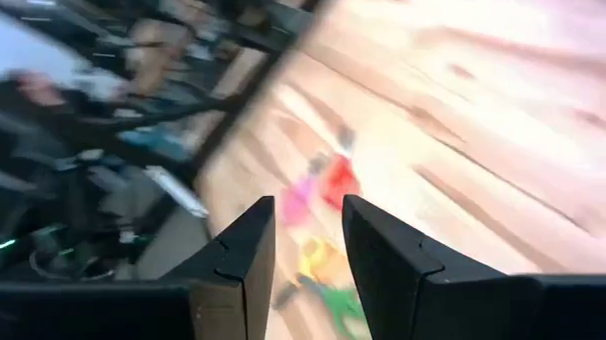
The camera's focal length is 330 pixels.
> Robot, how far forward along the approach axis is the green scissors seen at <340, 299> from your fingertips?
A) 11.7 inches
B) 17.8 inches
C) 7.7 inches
C
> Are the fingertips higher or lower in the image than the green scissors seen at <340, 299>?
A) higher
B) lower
A
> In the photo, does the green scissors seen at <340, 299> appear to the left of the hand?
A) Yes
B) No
B
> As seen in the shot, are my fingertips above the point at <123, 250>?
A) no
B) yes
B
